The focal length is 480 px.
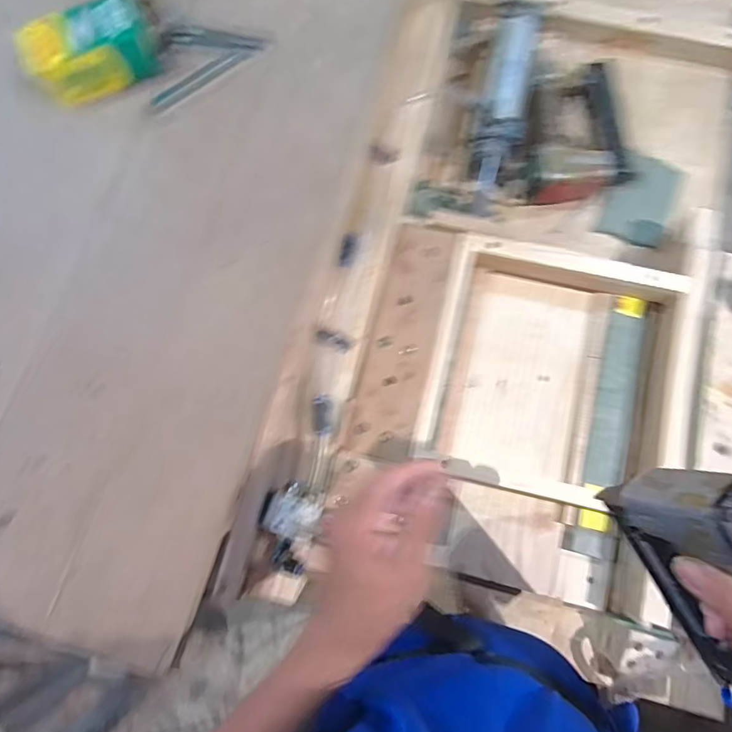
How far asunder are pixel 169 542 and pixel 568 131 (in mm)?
722

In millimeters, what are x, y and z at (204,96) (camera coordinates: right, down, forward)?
(-176, -295, 540)

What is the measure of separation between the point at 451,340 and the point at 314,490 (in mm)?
233

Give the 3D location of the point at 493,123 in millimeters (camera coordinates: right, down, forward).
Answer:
(165, -311, 619)

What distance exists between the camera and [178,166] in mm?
529

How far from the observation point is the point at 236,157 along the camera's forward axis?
52.6 cm

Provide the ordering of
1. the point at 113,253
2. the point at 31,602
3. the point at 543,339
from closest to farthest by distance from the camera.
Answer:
the point at 31,602 < the point at 113,253 < the point at 543,339

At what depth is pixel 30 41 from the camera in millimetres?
496

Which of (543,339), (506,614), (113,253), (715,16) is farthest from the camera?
(715,16)

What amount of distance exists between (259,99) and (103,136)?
6.80 inches

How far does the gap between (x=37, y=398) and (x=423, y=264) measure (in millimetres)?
430

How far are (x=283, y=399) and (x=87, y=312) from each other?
0.213 metres

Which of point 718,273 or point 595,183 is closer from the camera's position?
point 718,273

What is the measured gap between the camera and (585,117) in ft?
2.244

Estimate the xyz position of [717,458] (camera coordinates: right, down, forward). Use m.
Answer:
(0.382, 0.101, 0.513)

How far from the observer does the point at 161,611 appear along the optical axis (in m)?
0.428

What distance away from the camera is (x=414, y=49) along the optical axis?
2.034 ft

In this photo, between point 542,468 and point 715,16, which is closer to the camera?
point 542,468

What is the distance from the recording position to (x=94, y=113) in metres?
0.536

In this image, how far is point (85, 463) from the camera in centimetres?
46.5

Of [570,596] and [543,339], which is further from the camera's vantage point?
[543,339]

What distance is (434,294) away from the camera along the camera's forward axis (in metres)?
0.580

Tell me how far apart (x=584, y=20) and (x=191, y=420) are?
2.562 feet
